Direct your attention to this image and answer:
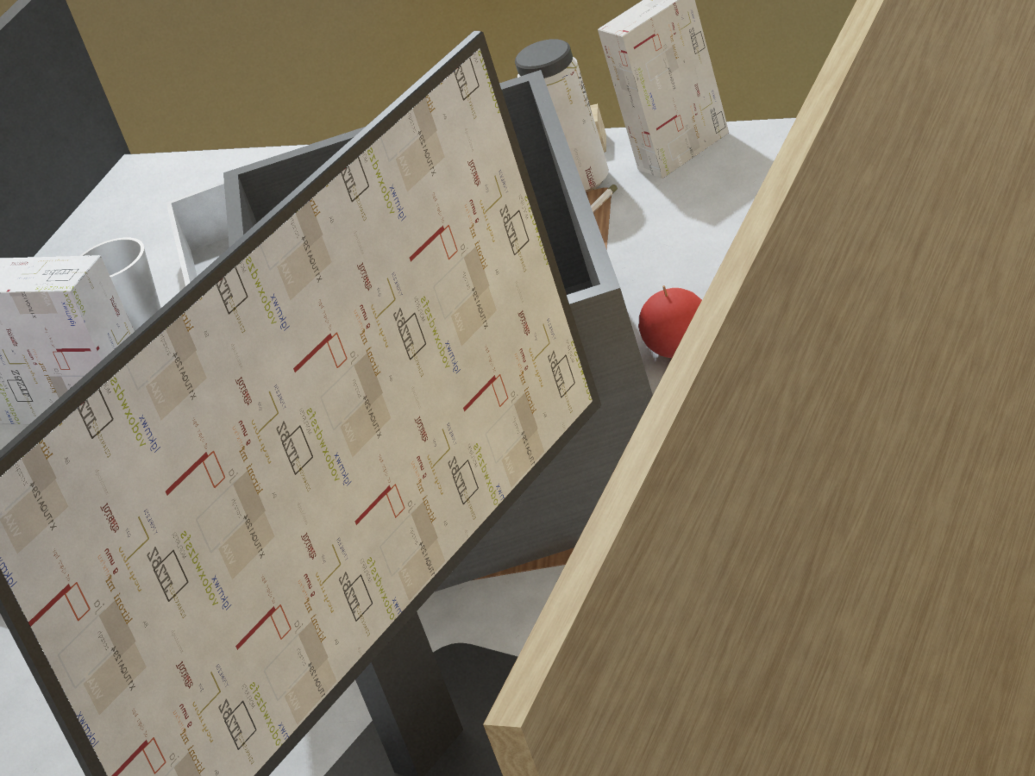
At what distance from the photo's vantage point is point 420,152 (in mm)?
1591

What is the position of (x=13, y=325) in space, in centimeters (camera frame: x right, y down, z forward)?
(-47.4, -5.9, 221.1)

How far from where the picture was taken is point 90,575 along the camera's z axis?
4.614 feet

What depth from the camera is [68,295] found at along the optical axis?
215.8 cm

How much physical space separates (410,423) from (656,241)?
2.222 feet

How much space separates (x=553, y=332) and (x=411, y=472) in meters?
0.177

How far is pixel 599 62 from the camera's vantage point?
4.272 m

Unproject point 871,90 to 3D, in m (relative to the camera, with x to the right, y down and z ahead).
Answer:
(0.240, -0.201, 1.592)

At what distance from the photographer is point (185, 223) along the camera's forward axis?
8.097ft

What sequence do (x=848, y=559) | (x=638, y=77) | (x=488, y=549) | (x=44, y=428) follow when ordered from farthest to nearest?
(x=638, y=77), (x=488, y=549), (x=848, y=559), (x=44, y=428)

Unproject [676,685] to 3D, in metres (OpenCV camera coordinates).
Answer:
(0.087, 0.163, 1.284)

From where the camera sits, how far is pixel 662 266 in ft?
7.241

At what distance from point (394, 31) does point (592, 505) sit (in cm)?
288.3

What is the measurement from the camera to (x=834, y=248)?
4.994 feet

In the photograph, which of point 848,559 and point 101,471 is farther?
point 848,559

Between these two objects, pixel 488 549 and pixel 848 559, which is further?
pixel 488 549

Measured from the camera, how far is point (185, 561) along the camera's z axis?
1.468 meters

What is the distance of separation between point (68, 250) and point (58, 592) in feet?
4.060

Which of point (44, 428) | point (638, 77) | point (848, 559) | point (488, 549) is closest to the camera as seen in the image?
point (44, 428)

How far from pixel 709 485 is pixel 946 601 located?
1.590 ft

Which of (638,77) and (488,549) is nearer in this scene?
(488,549)

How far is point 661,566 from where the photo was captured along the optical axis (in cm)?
126.6

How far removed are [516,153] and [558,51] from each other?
638 millimetres
